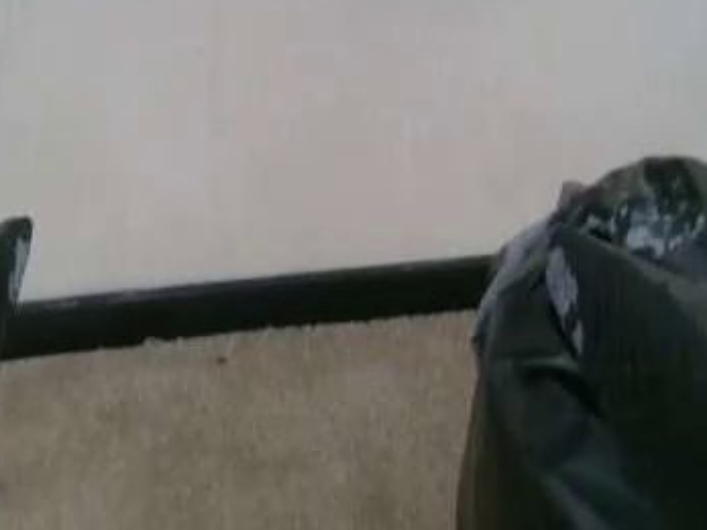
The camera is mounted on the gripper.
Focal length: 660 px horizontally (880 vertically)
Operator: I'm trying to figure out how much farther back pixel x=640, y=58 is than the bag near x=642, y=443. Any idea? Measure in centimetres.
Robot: That's about 56.8cm.
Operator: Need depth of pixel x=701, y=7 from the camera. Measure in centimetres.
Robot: Looks like 66.7cm.
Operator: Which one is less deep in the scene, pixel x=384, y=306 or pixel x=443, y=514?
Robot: Should be pixel x=443, y=514.
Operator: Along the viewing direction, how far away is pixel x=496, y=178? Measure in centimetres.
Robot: Around 71.1cm.
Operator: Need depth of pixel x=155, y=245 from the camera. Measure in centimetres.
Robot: Depth: 63.9cm.
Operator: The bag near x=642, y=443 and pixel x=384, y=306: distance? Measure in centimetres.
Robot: 63.7cm
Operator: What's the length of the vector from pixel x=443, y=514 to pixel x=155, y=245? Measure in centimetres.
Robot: Looks like 32.8cm.
